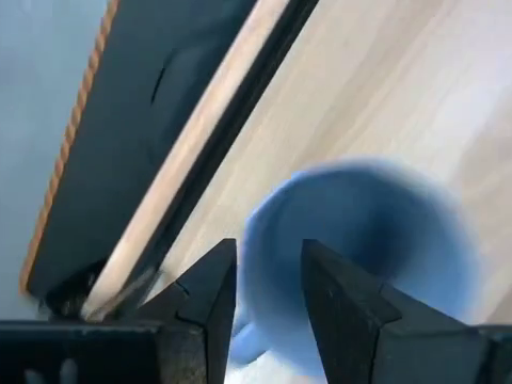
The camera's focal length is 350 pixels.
left or right of the jaws: the blue mug
Format: JSON
Answer:
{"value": "right"}
left or right of the jaws: the wooden strip seen at (220, 86)
Format: JSON
Answer:
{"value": "left"}
Teleop check — nudging the hand 4 inches forward, would it still be short of the wooden strip seen at (220, 86)? Format: JSON
Answer:
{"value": true}
Is the gripper going to be short of the blue mug even after moving 1.8 inches in the direction it points? Format: JSON
Answer:
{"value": true}
